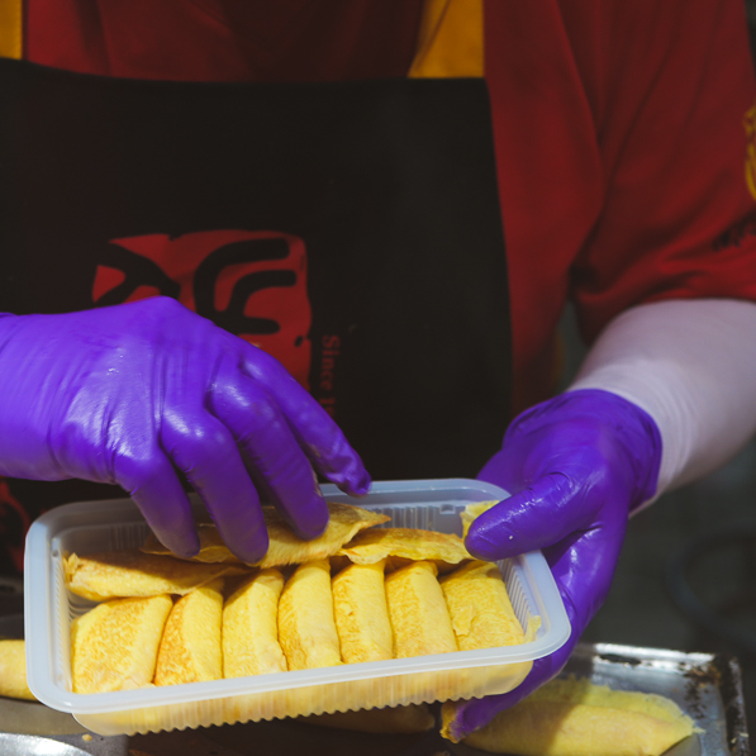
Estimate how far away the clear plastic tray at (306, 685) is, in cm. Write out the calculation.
Opposite edges: (23, 623), (554, 582)
Real size ~ 17.5 cm
Size in pixels = sqrt((554 - 23)**2 + (623 - 582)**2) = 533 px
Focal length ~ 2420 px
Depth = focal length * real size / size in pixels = 2420 * 17.5 / 533 = 79.5 cm
